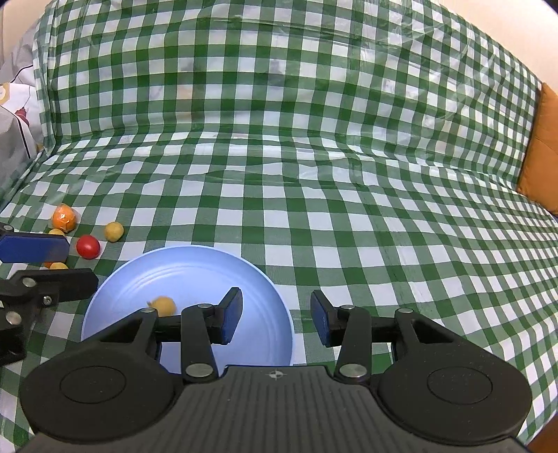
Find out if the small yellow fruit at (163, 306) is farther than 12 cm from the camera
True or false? true
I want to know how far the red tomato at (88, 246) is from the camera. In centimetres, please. roughly 26.0 cm
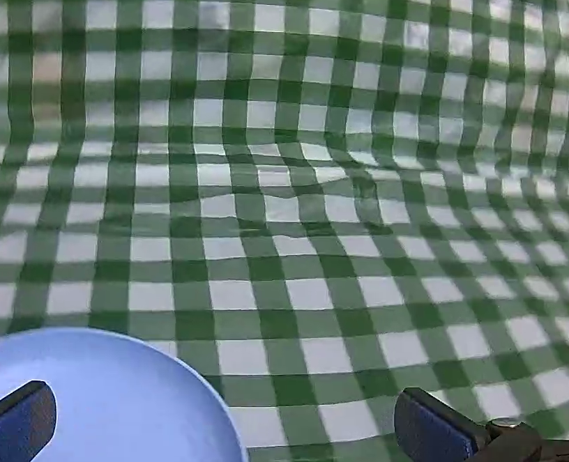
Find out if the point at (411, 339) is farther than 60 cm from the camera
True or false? false
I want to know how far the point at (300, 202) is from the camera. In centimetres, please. roughly 50.7 cm
